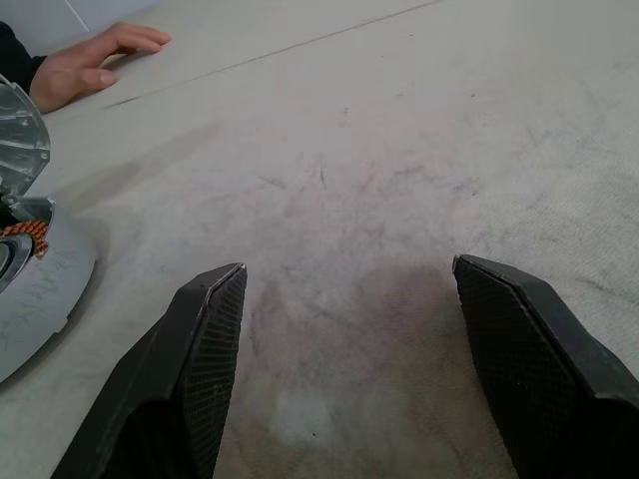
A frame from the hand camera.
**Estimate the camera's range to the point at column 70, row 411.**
Roughly 0.121 m from the viewpoint.

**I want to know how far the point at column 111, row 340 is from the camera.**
About 0.136 m.

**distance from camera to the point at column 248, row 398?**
Depth: 0.103 m.

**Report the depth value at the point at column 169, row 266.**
About 0.152 m.

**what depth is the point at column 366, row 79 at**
0.197 m or so.

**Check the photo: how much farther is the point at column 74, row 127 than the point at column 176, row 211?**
The gap is 0.150 m.

